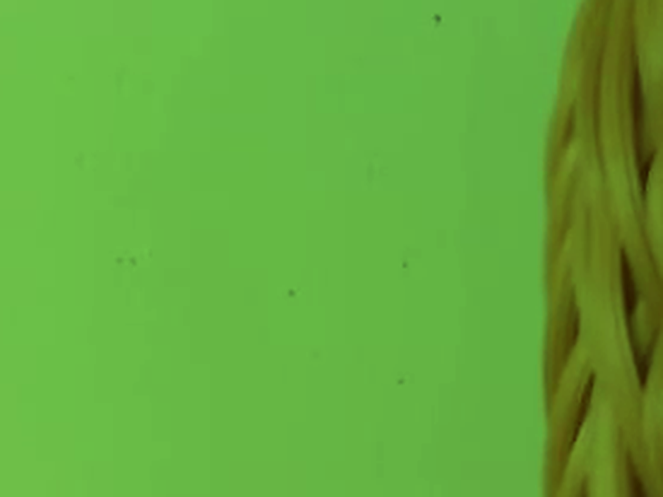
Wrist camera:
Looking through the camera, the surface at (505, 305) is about 31.8 cm away.
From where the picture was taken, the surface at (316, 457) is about 29.5 cm away.
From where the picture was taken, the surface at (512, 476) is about 31.6 cm away.
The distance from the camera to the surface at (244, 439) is 28.8 cm.
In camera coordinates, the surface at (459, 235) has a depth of 31.5 cm.
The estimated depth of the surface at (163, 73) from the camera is 28.8 cm.
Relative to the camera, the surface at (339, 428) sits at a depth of 29.8 cm.
